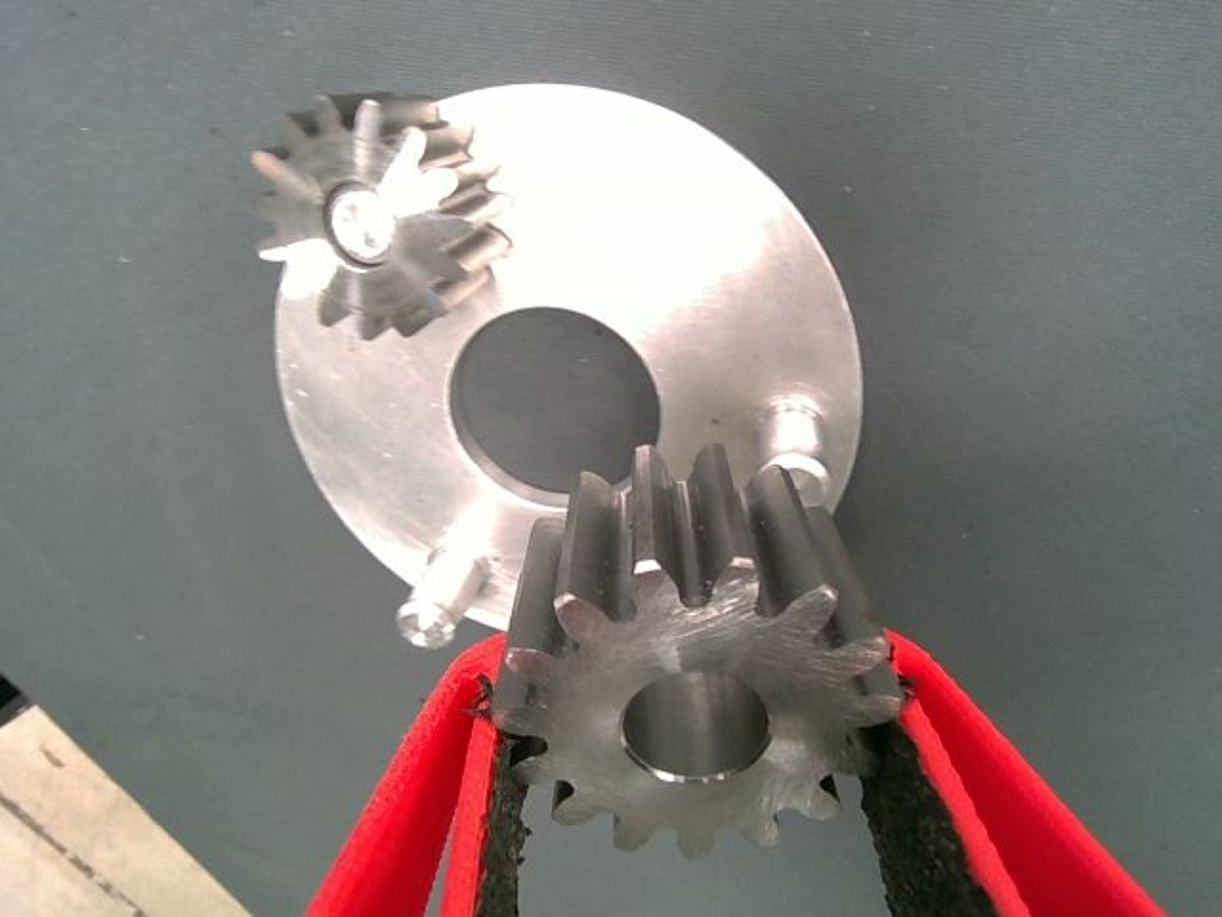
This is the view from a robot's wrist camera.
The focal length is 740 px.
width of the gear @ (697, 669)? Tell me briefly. Around 3.8cm, I'd say.
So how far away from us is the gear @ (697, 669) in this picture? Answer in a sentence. I'd say 7.3cm.
